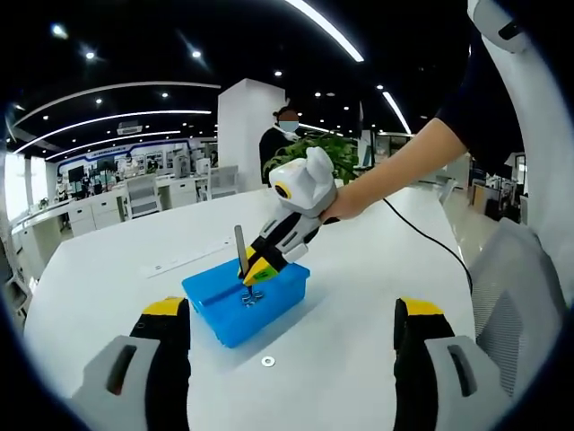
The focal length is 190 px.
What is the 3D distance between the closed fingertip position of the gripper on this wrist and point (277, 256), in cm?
12.5

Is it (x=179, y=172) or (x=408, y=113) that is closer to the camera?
(x=179, y=172)

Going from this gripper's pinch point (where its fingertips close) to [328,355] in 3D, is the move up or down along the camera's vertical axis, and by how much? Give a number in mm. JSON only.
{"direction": "down", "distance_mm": 110}

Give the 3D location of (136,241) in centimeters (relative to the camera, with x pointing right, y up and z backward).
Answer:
(-51.1, -8.0, -47.2)

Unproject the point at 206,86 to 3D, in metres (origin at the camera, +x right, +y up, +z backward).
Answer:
(-1.716, 2.648, -2.922)

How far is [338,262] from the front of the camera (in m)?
0.401

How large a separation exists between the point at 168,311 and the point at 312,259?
36.3cm

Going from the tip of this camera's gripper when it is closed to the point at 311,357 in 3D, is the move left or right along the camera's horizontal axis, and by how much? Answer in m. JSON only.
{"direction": "right", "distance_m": 0.021}

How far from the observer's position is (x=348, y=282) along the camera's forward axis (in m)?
0.328

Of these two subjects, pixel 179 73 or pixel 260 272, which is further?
pixel 179 73

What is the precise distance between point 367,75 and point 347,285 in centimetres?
400.9

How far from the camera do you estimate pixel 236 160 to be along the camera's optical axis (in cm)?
318.6

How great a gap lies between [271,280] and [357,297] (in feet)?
0.515

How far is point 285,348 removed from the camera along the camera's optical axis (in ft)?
0.642

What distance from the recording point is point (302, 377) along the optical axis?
6.07 inches

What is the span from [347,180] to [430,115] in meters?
5.462

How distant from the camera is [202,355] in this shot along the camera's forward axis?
0.562ft

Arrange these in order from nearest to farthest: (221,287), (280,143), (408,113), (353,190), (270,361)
(270,361) < (353,190) < (221,287) < (280,143) < (408,113)

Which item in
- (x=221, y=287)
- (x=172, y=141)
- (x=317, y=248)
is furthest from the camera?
(x=172, y=141)

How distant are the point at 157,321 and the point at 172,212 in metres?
0.913

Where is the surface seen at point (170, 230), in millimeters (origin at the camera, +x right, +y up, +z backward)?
(-425, -48, -575)

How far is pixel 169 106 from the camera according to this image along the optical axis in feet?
11.144

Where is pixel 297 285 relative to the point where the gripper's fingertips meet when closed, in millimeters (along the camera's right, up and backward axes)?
(6, -42, -153)

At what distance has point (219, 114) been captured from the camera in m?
3.311

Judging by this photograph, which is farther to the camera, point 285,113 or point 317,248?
point 285,113

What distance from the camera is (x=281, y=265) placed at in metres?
0.239

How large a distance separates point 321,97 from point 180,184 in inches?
146.01
